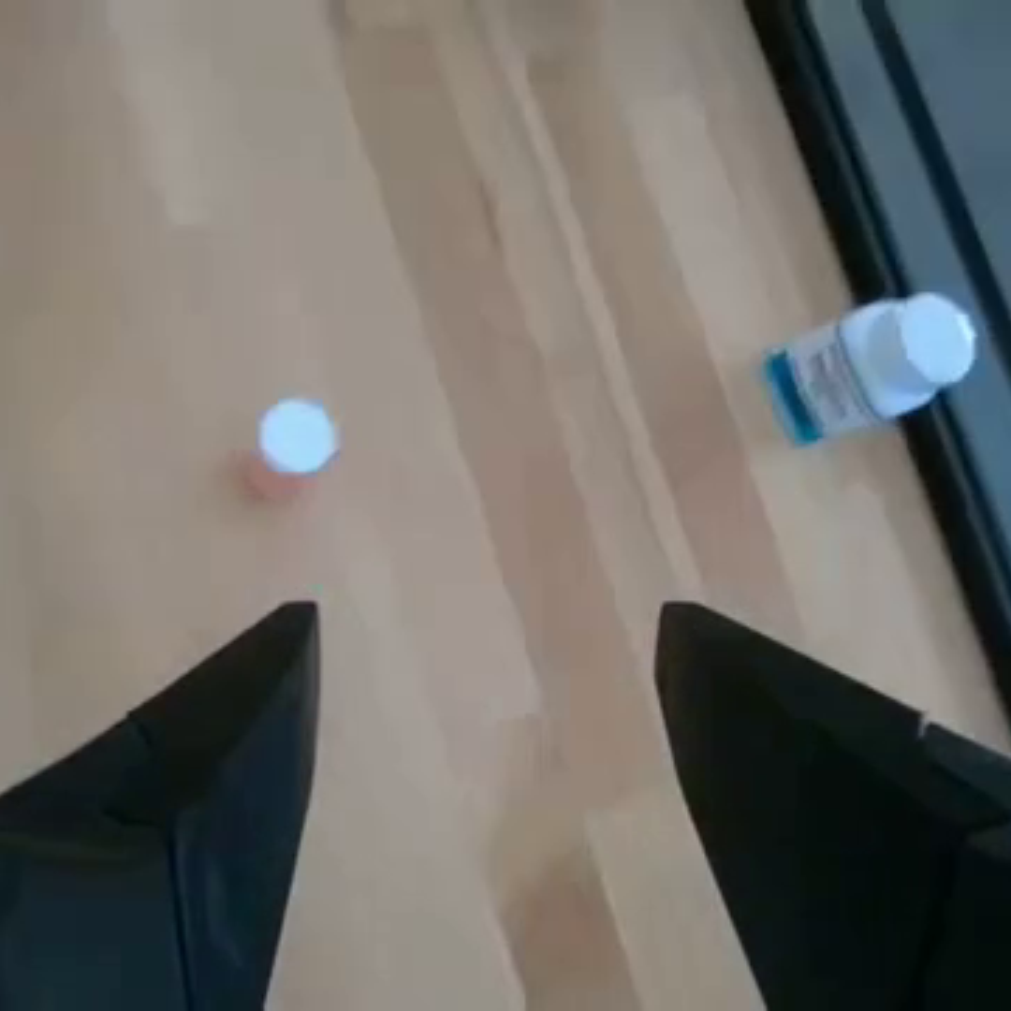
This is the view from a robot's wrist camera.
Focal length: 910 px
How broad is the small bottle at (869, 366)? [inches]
That'd be about 2 in.

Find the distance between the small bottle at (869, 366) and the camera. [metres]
Roughly 0.39 m.

